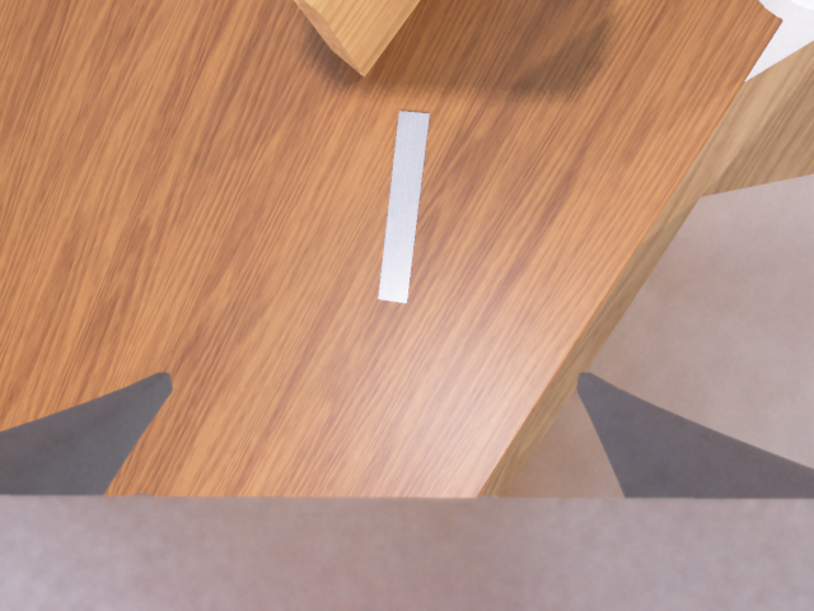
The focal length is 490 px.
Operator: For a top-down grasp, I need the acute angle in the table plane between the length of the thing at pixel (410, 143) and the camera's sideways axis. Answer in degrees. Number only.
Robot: 83
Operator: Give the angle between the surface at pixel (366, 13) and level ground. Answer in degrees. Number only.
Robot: 90
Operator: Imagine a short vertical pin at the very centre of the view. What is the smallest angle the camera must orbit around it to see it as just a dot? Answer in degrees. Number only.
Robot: 11
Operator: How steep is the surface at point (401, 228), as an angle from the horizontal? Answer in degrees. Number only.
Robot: 0
